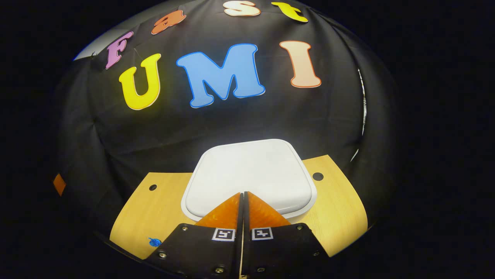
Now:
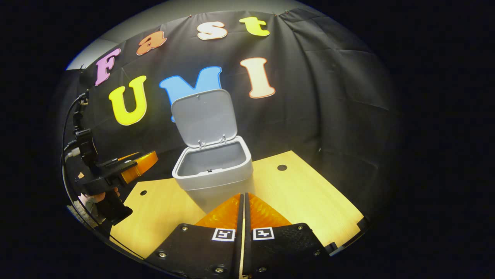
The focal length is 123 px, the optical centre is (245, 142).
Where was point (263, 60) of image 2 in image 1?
[307, 45]
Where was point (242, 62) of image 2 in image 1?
[282, 44]
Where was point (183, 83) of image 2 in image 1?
[207, 60]
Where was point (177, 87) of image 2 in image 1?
[199, 65]
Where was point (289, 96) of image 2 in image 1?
[334, 91]
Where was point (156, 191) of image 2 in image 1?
[167, 186]
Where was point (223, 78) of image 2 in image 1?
[259, 59]
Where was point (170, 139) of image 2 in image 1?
[187, 128]
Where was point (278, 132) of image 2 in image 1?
[317, 131]
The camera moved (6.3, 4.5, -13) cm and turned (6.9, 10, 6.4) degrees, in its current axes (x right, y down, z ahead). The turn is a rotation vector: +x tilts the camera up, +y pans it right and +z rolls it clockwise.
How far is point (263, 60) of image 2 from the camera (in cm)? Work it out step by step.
In image 1: (307, 45)
Lens distortion: too large to triangulate
Depth by eye: about 58.9 cm
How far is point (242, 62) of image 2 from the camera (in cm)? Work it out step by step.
In image 1: (282, 44)
Lens distortion: too large to triangulate
Depth by eye: about 57.1 cm
